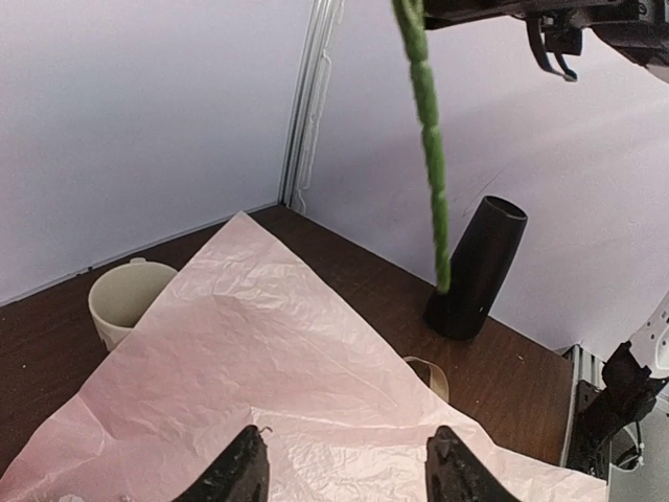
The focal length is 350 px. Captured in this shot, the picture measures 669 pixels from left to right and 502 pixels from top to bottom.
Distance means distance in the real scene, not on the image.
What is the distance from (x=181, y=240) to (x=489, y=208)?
0.522 metres

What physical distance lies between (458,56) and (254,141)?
43.4 cm

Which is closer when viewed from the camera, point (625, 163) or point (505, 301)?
point (625, 163)

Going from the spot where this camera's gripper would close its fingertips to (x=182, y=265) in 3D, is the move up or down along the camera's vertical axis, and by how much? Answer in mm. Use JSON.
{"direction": "up", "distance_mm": 46}

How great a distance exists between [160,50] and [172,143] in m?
0.163

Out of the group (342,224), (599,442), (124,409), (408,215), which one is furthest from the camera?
(342,224)

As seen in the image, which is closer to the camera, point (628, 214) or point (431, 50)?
point (628, 214)

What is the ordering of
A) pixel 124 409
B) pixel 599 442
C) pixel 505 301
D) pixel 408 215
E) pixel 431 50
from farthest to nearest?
pixel 408 215
pixel 505 301
pixel 431 50
pixel 599 442
pixel 124 409

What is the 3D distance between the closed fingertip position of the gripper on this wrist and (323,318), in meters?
0.206

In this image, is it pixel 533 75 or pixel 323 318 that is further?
pixel 533 75

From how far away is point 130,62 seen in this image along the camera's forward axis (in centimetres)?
39.4

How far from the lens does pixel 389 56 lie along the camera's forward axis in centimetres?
59.2

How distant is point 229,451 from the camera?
0.246 feet

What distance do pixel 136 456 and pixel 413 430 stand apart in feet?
0.922

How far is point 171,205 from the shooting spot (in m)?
0.588

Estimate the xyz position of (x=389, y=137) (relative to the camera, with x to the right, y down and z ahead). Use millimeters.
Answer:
(90, -241, 656)

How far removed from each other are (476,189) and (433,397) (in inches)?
15.47

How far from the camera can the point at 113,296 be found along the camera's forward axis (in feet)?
0.915

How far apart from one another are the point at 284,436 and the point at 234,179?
1.774 ft

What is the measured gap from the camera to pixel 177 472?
263 millimetres

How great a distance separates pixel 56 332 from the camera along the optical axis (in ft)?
1.145

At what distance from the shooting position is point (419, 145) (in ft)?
2.055

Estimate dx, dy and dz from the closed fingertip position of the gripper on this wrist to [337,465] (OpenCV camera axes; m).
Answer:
(-0.007, 0.139, 0.199)

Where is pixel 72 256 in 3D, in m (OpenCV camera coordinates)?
(-0.436, -0.007, 0.452)

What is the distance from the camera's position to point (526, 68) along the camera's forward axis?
464 mm

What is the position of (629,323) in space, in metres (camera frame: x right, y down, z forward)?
(0.524, 0.114, 0.489)

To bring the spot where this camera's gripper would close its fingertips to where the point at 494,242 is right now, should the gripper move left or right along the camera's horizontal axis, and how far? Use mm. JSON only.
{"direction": "right", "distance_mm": 202}
